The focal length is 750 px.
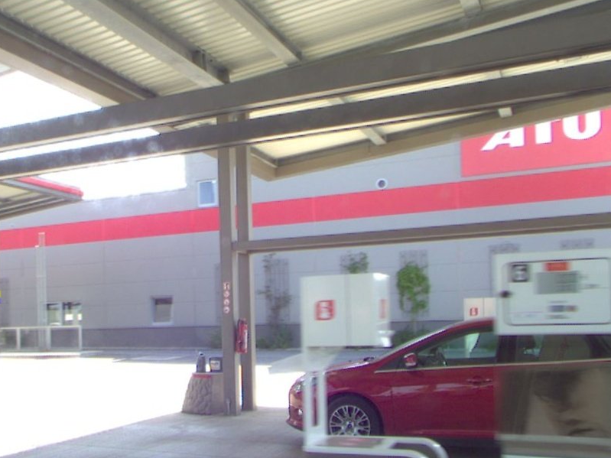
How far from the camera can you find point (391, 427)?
8.06 metres

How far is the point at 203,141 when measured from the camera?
185 inches

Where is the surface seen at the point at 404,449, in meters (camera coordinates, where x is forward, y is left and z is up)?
(8.73, -1.10, -2.42)

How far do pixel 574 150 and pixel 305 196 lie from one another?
9.94 meters

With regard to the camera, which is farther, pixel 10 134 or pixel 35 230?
pixel 35 230

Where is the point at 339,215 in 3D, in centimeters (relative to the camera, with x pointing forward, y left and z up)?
(3182, -124, 50)

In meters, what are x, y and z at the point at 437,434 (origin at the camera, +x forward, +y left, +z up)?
(7.98, -1.33, -2.04)

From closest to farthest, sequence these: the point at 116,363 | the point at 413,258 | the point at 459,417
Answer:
the point at 459,417 → the point at 116,363 → the point at 413,258

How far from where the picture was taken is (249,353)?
11.9 meters

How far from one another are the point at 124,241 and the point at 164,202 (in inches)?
110

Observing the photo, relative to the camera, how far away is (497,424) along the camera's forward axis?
25.5 ft

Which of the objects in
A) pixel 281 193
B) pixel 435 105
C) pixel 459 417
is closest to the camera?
pixel 435 105

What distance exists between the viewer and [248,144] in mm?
4714

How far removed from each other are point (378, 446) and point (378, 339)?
497cm

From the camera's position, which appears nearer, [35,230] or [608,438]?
[608,438]

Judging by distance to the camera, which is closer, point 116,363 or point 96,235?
point 116,363

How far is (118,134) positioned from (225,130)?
70 cm

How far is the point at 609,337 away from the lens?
11.5 ft

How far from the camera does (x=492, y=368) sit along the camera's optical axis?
7.90 metres

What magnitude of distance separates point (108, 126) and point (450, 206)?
89.2 feet

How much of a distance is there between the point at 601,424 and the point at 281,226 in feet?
95.1

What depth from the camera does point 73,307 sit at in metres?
39.9

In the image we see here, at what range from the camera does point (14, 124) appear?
14.1 ft
